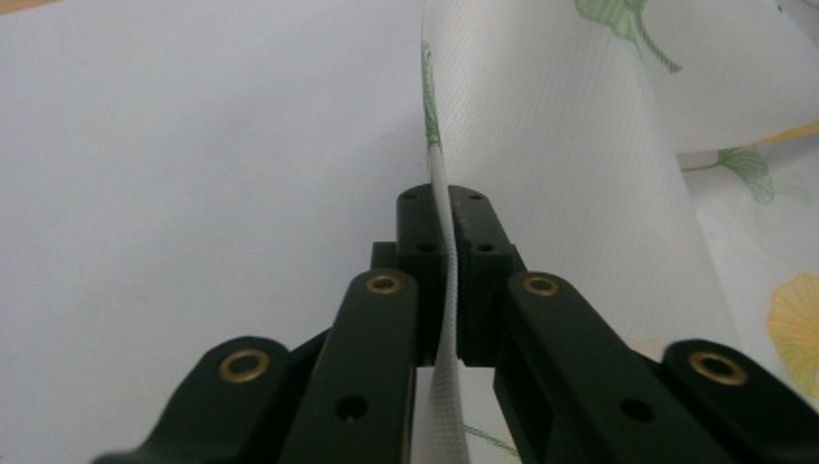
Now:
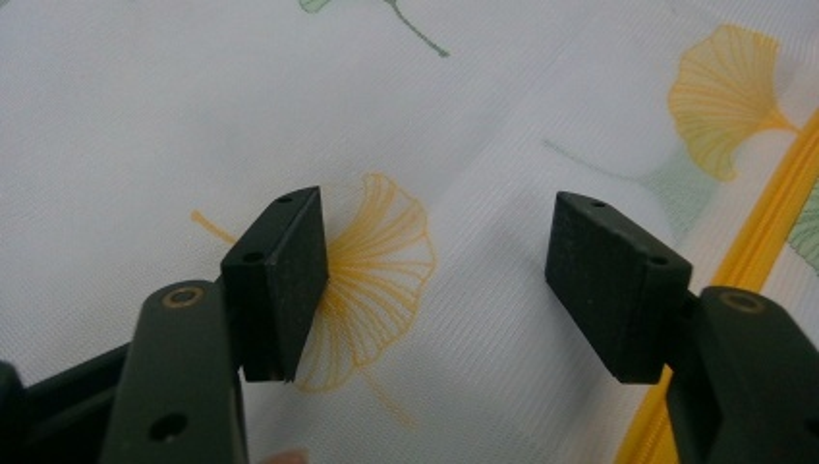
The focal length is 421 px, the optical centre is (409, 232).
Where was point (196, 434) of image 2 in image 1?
on the gripper
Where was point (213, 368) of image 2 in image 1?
on the gripper
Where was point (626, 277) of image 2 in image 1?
on the gripper
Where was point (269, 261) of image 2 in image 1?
on the gripper
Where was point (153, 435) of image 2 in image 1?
on the gripper
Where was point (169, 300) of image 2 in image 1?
on the gripper
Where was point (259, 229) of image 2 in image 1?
on the gripper
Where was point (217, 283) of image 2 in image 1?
on the gripper
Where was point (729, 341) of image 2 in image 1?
on the gripper
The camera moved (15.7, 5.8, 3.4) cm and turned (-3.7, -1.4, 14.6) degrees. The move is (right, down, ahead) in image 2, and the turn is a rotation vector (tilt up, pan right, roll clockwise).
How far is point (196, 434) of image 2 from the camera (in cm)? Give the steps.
Same point in image 1: it moves with the camera, so can't triangulate
Depth by eye ≈ 4.8 cm
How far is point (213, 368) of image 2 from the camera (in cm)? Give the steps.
Same point in image 1: it moves with the camera, so can't triangulate
Depth by eye ≈ 5.6 cm
